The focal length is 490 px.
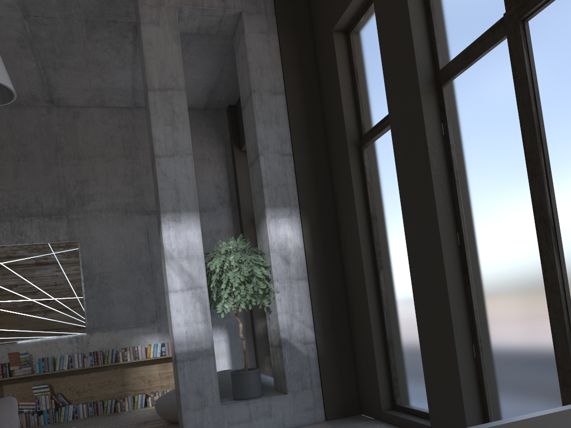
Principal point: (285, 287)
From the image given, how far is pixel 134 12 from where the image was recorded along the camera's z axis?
19.6 feet

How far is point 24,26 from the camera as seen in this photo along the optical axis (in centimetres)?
600

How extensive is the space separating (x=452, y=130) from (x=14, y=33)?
5.55 metres

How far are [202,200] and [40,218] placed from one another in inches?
104

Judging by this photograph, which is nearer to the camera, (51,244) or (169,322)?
(169,322)

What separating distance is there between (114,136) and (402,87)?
227 inches

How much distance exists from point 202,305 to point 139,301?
136 inches

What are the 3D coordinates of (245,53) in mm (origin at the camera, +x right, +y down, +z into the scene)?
(-466, -2697, 5637)

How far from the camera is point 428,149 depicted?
396 centimetres

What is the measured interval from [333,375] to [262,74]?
3.54m

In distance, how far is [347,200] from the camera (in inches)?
214

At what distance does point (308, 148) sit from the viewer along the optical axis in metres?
5.69

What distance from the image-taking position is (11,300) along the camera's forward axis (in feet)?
25.0

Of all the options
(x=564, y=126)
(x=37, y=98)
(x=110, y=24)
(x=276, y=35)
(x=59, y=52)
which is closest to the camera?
(x=564, y=126)

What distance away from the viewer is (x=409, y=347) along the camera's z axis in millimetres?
4885

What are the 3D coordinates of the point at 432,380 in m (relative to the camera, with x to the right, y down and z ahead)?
(1.27, 0.80, 4.21)

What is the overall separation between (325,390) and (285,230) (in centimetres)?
186

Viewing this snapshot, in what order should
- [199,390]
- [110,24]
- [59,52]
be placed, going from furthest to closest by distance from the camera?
[59,52]
[110,24]
[199,390]

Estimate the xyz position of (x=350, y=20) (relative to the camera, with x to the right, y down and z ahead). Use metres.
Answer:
(0.69, -2.86, 5.22)

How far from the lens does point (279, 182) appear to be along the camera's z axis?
5549 mm

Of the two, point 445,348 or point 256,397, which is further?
point 256,397

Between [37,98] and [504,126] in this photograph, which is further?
[37,98]

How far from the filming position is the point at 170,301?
5068 mm
